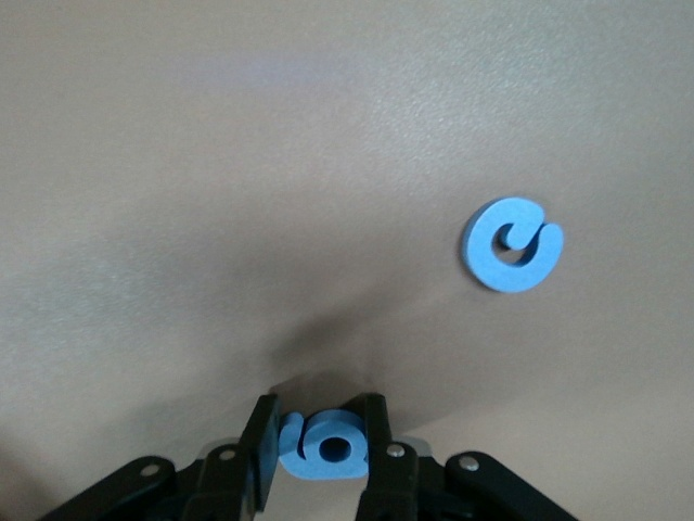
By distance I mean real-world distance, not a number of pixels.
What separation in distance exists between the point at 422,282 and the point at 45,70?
14.8 cm

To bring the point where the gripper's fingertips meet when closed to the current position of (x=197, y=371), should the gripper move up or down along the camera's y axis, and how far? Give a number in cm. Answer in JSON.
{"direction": "up", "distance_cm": 1.8}

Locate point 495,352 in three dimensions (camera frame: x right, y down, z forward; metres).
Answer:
(0.054, 0.033, 0.156)

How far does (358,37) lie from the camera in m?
0.14

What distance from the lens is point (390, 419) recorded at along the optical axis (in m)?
0.16

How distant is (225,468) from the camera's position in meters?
0.11

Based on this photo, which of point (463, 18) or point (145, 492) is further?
point (463, 18)

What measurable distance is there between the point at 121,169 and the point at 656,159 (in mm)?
185

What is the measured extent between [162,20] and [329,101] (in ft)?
0.20

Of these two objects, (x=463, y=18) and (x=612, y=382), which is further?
(x=612, y=382)

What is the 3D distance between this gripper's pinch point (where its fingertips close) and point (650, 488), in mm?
133

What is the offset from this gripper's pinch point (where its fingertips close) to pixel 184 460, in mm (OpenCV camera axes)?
(-54, 19, 1)

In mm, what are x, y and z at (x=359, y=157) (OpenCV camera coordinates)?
(3, -36, 144)

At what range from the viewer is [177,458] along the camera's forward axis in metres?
0.17

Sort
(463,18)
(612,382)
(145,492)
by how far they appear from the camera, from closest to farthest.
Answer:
(145,492) < (463,18) < (612,382)

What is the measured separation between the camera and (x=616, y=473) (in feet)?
0.54

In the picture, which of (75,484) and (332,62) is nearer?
(332,62)

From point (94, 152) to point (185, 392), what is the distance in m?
0.09

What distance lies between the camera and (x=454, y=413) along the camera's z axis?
16.0 cm

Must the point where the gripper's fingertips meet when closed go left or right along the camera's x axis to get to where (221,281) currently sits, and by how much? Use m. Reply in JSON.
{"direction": "left", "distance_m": 0.036}

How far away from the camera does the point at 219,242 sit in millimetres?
150

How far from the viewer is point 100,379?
0.523ft

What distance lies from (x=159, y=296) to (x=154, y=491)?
0.232 feet

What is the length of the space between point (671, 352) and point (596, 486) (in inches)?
2.38

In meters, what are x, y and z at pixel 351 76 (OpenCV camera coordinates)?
(0.001, -0.062, 0.140)

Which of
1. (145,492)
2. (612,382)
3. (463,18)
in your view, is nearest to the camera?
(145,492)

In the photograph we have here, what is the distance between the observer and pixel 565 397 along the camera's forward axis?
158mm
